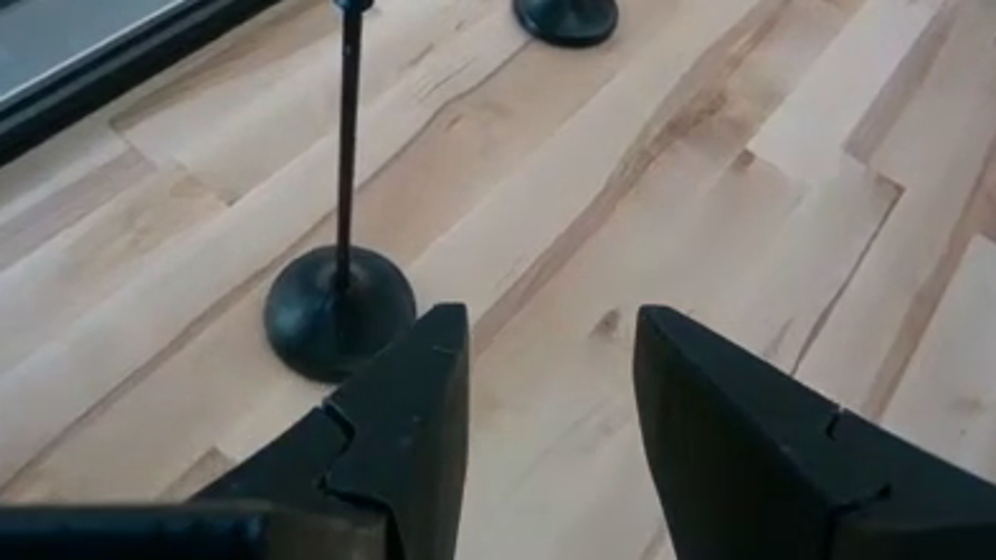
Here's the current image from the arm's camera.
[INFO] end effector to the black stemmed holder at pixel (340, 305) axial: 23.0 cm
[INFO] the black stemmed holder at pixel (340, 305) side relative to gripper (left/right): Left
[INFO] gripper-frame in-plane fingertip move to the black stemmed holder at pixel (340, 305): 7.3 cm left, 11.2 cm down
